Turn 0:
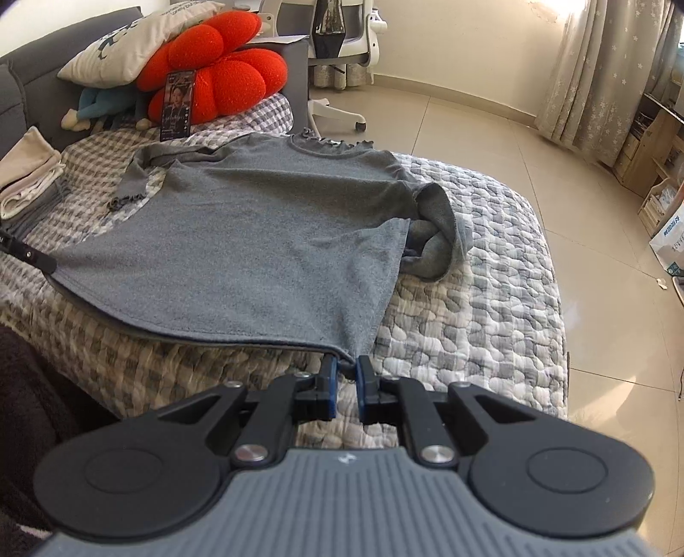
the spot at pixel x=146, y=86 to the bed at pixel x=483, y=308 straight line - 84 centimeters
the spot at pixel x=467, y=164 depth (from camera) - 133 centimeters
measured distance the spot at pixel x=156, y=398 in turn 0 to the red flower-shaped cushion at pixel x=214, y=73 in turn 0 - 66 centimeters
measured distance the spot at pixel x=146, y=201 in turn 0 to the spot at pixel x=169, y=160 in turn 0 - 11 centimeters
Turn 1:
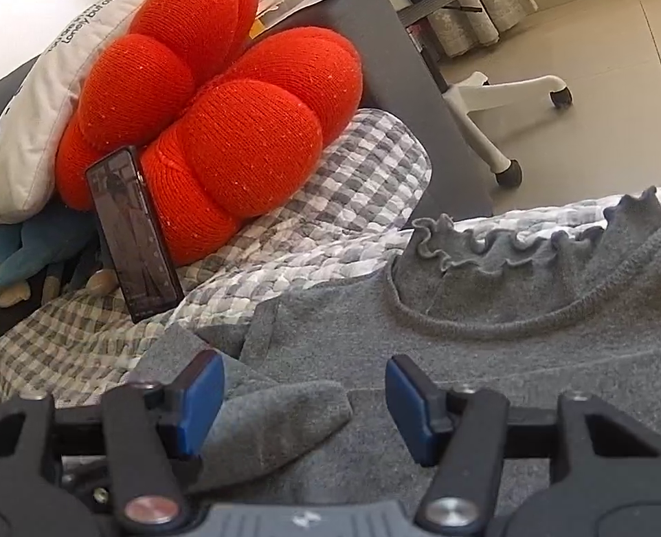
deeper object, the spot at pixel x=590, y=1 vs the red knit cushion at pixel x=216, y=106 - the spot at pixel x=590, y=1
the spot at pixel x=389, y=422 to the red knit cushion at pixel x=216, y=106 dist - 35 centimeters
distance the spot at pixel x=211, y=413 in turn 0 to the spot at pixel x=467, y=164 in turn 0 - 152 centimeters
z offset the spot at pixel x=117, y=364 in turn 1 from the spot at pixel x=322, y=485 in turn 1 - 25 centimeters
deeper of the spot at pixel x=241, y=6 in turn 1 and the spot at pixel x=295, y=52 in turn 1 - the spot at pixel x=241, y=6 in turn 1
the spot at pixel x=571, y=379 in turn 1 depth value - 17 centimeters
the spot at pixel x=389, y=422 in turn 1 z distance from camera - 21 centimeters
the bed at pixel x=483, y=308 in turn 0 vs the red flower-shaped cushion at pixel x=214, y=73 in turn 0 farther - the red flower-shaped cushion
